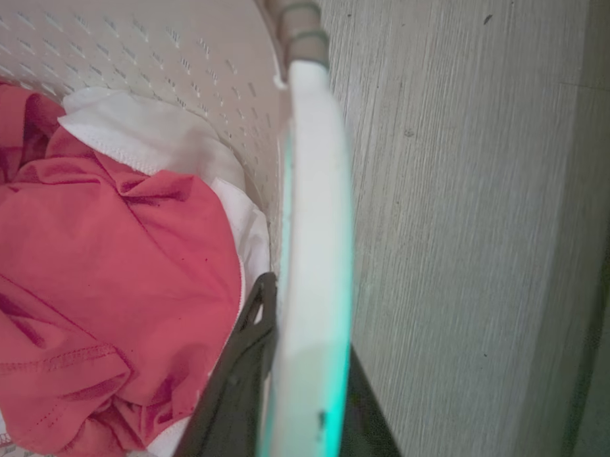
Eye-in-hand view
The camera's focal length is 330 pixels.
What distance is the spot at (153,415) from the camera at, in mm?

Approx. 158 mm

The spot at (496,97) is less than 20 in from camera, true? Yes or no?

Yes

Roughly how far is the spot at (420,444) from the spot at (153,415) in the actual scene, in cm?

Approx. 17.3 cm

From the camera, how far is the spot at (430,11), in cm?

Approx. 22.8 cm

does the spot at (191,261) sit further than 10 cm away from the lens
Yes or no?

Yes

